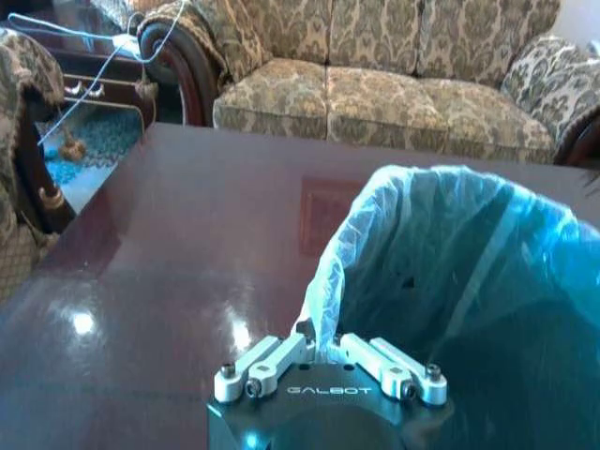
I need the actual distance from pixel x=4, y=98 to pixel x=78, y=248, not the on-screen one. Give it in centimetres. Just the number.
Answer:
59.0
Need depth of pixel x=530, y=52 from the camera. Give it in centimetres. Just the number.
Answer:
172.6
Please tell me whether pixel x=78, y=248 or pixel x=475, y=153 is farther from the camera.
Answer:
pixel x=475, y=153
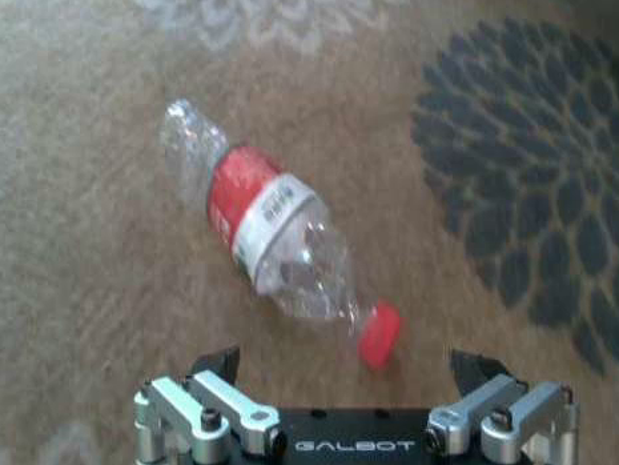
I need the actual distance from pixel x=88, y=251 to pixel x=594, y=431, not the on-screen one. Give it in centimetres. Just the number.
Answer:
37.6
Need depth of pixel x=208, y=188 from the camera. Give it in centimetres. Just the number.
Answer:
29.5
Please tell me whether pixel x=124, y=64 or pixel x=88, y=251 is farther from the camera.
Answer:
pixel x=124, y=64
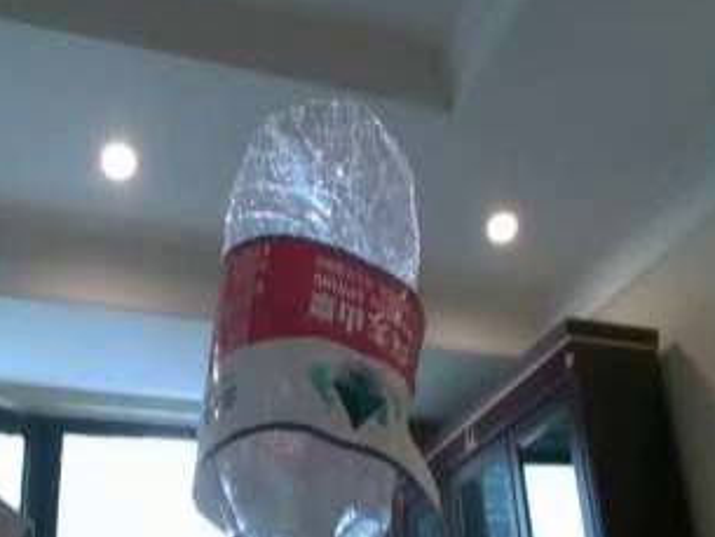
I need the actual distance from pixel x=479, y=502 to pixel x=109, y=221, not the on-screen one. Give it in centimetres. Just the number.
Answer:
186.6
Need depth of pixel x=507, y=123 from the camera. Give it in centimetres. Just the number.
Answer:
281.6
